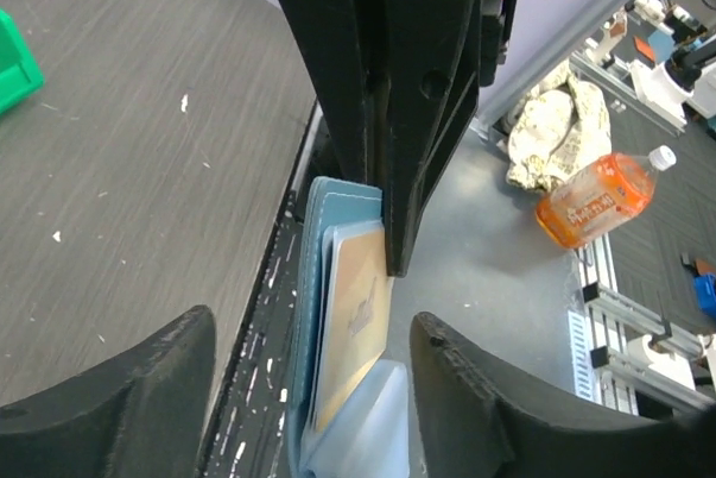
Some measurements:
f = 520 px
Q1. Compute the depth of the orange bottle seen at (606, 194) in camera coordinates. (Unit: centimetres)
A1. I'd estimate 74.9 centimetres.

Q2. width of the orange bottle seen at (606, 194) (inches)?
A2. Best guess: 3.9 inches.

